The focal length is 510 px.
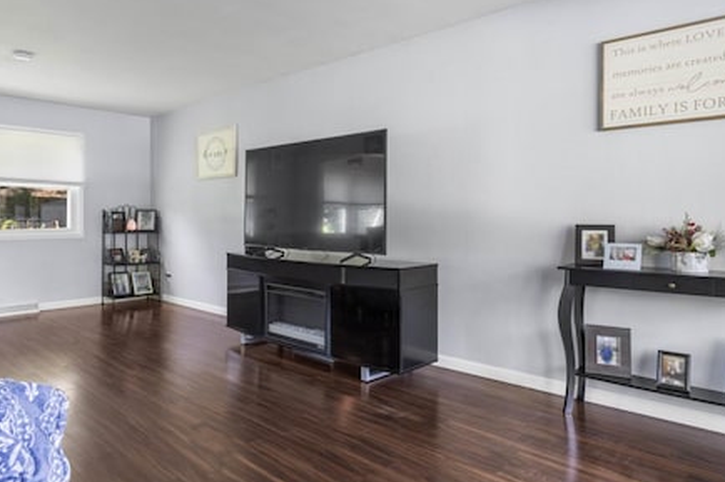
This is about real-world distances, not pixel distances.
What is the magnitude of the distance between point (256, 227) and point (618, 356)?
106 inches

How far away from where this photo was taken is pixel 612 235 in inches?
117

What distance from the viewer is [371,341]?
3.34 m

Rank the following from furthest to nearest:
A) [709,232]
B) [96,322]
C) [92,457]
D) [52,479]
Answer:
[96,322], [709,232], [92,457], [52,479]

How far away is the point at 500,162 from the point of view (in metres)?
3.41

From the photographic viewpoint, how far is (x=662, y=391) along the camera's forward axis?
2.70 meters

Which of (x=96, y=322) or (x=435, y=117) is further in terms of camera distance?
(x=96, y=322)

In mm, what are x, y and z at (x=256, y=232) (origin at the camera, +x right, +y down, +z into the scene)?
(-923, -77, 4244)

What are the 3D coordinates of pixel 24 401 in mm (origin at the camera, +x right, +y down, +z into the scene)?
(-691, 328, 965)

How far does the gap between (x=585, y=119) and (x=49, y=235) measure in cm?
538

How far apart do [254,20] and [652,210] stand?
2640 millimetres

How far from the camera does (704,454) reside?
2565 millimetres

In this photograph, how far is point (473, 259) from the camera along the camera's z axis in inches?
139

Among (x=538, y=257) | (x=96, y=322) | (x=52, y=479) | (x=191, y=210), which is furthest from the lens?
(x=191, y=210)

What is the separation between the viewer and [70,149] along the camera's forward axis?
5497mm

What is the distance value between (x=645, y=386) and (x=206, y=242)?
4.19 m

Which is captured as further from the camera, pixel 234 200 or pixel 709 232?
pixel 234 200

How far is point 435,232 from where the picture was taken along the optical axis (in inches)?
146

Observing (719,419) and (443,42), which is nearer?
(719,419)

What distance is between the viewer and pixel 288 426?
8.57 feet

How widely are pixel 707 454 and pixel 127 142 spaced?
608 cm

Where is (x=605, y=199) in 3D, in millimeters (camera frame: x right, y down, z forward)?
(1341, -246, 3054)

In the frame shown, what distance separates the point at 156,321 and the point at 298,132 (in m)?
2.39
